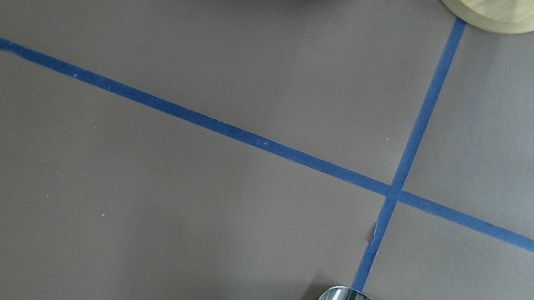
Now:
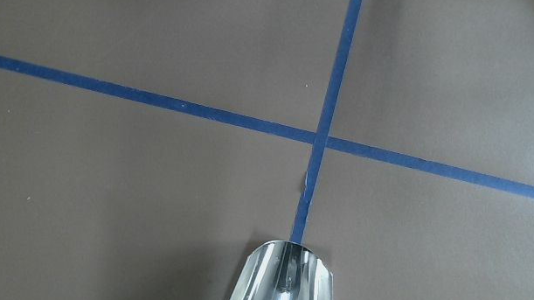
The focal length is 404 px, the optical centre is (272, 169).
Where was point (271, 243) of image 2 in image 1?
[338, 288]
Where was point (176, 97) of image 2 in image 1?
[260, 134]
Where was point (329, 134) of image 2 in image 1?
[403, 188]
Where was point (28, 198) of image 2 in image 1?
[102, 214]
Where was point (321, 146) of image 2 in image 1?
[393, 199]
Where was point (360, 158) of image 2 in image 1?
[430, 216]
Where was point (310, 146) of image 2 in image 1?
[383, 198]
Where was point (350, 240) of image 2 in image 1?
[410, 294]
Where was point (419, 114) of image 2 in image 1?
[492, 179]
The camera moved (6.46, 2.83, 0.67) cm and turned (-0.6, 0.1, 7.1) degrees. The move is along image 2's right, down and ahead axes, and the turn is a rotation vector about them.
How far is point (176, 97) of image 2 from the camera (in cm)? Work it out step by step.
In image 1: (260, 134)
Lens distortion: small
Corrected for the turn = (260, 134) rotated by (0.6, -0.1, -7.1) degrees = (255, 132)
Parallax in x = 255 − 176 = 79 px
Pixels from centre = 255 − 272 = -17 px
Depth = (focal length × move right − pixels from centre × move ahead) / parallax = (404 × 6.46 − (-17) × 0.67) / 79 = (2609.84 − (-11.39)) / 79 = 2621.23 / 79 = 33.2 cm
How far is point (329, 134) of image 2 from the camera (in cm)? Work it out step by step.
In image 1: (403, 188)
Lens distortion: small
Corrected for the turn = (403, 188) rotated by (0.6, -0.1, -7.1) degrees = (403, 167)
Parallax in x = 403 − 329 = 74 px
Pixels from centre = 403 − 272 = 131 px
Depth = (focal length × move right − pixels from centre × move ahead) / parallax = (404 × 6.46 − 131 × 0.67) / 74 = (2609.84 − 87.77) / 74 = 2522.07 / 74 = 34.1 cm
